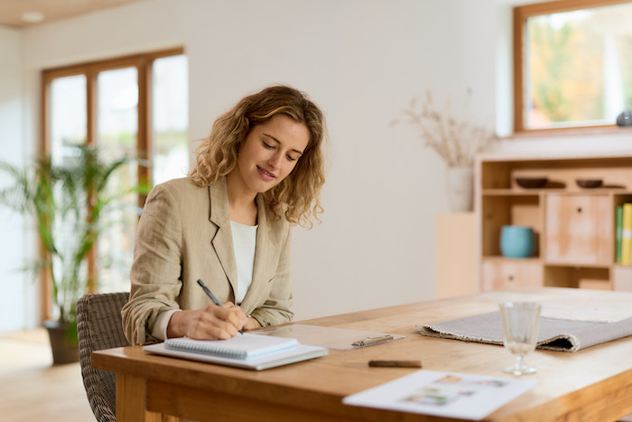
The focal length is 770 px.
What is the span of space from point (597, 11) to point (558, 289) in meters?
2.25

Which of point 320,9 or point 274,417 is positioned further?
point 320,9

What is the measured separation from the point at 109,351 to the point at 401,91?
3.72 m

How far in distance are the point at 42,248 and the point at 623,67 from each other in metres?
5.55

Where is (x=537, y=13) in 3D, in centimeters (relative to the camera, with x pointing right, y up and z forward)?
(134, 120, 466)

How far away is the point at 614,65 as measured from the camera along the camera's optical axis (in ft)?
14.5

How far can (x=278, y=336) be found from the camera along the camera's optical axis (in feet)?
5.75

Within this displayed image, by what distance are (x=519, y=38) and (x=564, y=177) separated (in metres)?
0.94

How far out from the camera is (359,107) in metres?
5.24

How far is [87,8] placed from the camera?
6.72m

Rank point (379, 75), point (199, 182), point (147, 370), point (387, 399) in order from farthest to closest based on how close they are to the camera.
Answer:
point (379, 75) → point (199, 182) → point (147, 370) → point (387, 399)

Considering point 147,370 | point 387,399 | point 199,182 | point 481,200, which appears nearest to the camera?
point 387,399

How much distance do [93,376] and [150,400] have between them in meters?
0.70

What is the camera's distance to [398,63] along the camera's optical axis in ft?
16.6

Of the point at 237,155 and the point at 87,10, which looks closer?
the point at 237,155

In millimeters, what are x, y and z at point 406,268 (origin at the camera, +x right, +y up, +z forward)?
(595, -379, 5047)

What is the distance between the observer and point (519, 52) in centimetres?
475

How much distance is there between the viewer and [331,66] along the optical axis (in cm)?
538

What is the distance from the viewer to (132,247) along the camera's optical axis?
698 cm

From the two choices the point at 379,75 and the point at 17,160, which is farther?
the point at 17,160

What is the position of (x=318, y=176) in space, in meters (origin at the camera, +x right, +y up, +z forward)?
(0.01, 0.11, 2.47)

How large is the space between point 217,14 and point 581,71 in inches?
113

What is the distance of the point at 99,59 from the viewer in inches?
280
